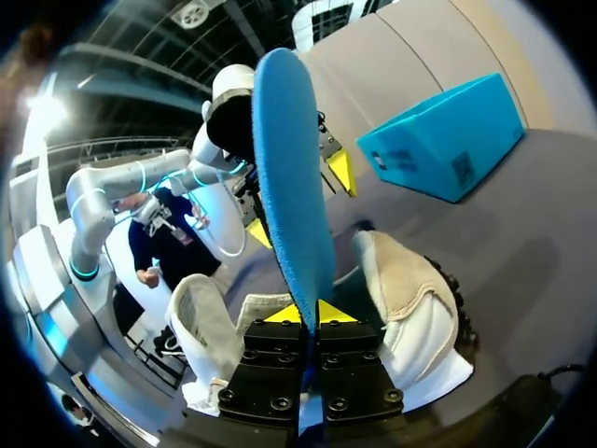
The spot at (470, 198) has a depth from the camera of 22 centimeters.
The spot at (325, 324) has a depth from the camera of 8 centimeters.
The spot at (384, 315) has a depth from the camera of 7 centimeters.
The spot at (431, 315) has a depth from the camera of 7 centimeters.
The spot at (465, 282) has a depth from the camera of 14 centimeters.
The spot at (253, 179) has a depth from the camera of 22 centimeters.
